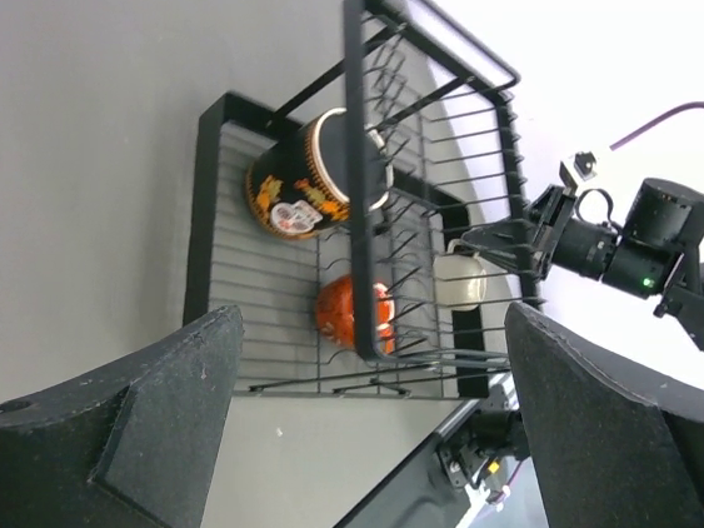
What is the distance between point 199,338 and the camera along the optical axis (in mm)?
118

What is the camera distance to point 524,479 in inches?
29.90

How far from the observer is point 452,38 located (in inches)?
35.88

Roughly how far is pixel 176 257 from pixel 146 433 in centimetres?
39.2

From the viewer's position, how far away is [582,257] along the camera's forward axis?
0.510m

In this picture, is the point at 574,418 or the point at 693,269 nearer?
the point at 574,418

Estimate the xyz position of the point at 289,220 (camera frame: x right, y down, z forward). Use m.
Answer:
(-0.062, -0.043, 0.487)

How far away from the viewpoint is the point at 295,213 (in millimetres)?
475

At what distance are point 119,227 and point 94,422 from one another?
1.299 ft

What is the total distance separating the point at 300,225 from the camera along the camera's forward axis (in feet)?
1.613

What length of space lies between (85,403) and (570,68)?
2.924 ft

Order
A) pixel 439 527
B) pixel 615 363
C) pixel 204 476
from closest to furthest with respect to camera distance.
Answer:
pixel 615 363 < pixel 204 476 < pixel 439 527

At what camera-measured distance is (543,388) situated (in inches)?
4.54

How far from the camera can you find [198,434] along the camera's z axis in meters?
0.116

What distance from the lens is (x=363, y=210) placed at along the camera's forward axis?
0.290 m

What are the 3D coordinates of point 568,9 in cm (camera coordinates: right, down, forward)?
(35.4, -41.6, 77.0)

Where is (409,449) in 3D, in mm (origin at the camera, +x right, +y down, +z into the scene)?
(73, 234, 618)

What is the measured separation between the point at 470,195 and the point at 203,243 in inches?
23.02

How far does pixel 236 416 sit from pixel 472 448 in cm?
36.6

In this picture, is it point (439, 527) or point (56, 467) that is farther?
point (439, 527)

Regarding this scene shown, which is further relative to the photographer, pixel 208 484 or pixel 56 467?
pixel 208 484

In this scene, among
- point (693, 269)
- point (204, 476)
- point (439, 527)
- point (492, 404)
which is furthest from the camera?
point (492, 404)

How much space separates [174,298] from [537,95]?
0.701m
